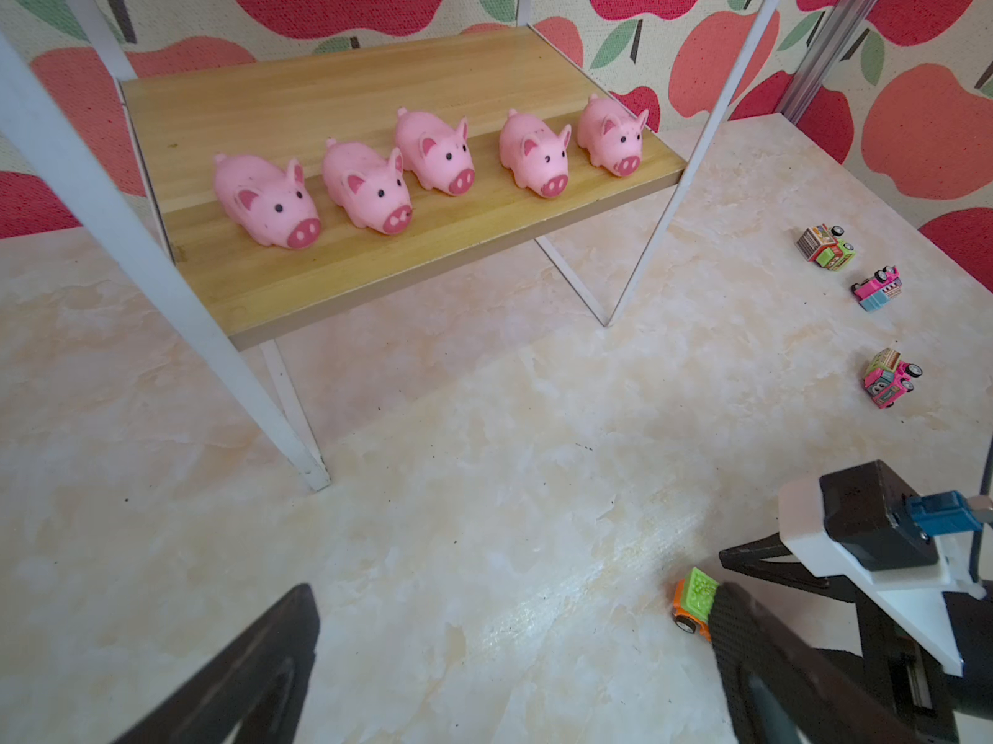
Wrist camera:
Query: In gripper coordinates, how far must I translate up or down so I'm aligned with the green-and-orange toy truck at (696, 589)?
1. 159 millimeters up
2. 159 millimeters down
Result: 2
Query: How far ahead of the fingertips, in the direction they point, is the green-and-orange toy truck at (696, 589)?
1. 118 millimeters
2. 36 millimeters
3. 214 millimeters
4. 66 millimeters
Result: 1
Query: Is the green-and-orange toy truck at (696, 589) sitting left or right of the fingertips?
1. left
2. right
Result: 2
